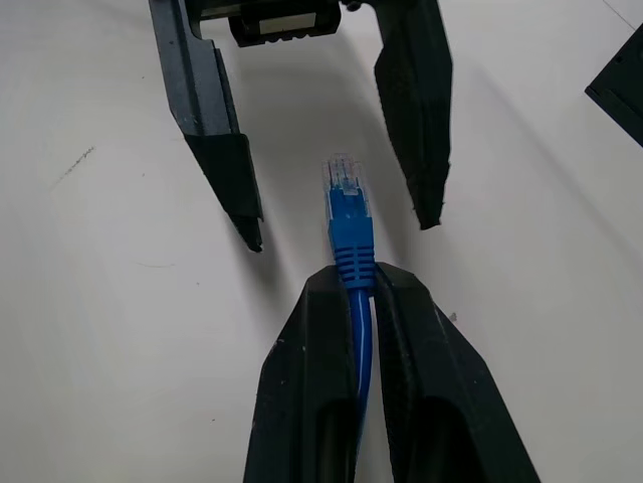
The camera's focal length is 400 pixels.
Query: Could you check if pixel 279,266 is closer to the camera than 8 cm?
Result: no
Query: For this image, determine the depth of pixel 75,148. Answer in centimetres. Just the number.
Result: 16.0
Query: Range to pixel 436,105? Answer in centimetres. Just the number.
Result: 10.3
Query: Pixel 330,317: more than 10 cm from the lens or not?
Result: no
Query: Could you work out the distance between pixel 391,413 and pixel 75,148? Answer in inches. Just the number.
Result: 6.2
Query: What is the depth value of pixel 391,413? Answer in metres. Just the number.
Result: 0.073
